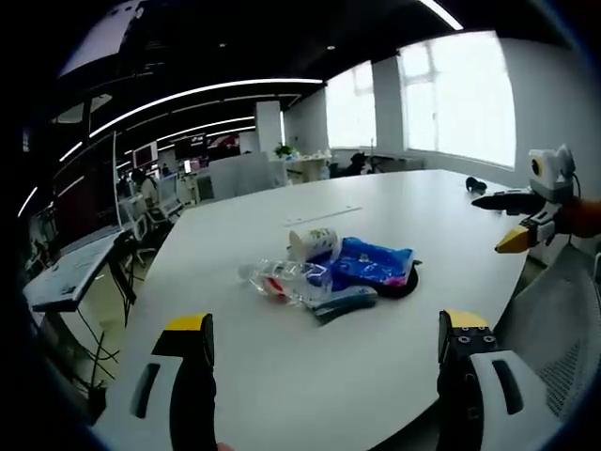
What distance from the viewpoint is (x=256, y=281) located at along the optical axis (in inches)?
12.66

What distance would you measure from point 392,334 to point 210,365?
23.9 centimetres

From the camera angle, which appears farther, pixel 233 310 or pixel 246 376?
pixel 233 310

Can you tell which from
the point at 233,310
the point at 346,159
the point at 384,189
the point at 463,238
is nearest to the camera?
the point at 233,310

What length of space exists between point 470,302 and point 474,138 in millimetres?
2434

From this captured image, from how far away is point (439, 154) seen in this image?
2135 millimetres

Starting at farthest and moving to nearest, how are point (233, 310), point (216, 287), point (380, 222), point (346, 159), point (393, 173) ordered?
1. point (346, 159)
2. point (393, 173)
3. point (380, 222)
4. point (216, 287)
5. point (233, 310)

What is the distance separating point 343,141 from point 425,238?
403.4 centimetres

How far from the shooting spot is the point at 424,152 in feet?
7.672

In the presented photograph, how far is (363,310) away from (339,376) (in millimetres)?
117

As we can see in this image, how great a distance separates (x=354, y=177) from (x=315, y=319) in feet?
3.851

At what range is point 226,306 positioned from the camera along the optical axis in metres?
0.301

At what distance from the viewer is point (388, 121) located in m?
2.727

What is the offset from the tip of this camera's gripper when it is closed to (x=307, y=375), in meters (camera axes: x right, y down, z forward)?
(-0.012, 0.119, 0.067)

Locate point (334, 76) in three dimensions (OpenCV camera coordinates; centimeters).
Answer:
(32.0, -340.2, 338.6)

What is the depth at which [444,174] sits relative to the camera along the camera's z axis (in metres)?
1.452

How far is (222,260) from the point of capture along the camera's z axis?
44.1 centimetres

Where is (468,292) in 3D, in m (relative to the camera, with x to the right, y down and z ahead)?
(0.267, 0.110, 0.275)

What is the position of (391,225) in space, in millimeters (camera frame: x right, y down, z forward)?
(207, -17, 557)

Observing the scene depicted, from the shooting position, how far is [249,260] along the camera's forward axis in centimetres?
43.8

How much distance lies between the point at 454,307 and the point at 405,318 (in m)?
0.093

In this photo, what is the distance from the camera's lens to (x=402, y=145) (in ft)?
8.647

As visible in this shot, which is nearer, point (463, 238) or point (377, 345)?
point (377, 345)

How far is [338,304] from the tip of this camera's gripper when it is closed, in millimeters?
164

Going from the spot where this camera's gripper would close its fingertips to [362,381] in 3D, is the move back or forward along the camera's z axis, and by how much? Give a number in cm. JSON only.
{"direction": "forward", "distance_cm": 5.4}

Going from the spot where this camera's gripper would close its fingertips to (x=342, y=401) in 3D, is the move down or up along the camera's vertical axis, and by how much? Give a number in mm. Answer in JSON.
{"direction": "down", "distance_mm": 133}

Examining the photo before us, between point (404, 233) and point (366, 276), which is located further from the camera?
point (404, 233)
